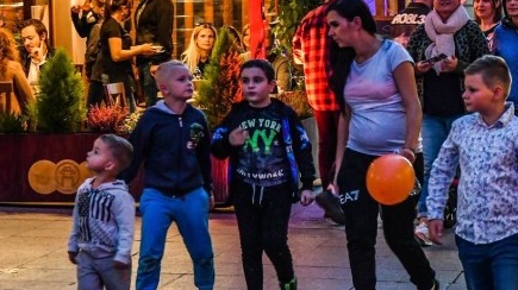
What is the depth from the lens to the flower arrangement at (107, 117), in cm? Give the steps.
Edge pixels: (85, 117), (128, 117)
Real span across the line of sight ≈ 34.6 cm
Span in pixels = 128 − 85 = 43 px
Focal length ≈ 1550 px
Depth = focal length × real span / span in pixels = 1550 × 34.6 / 43 = 1247.2 cm
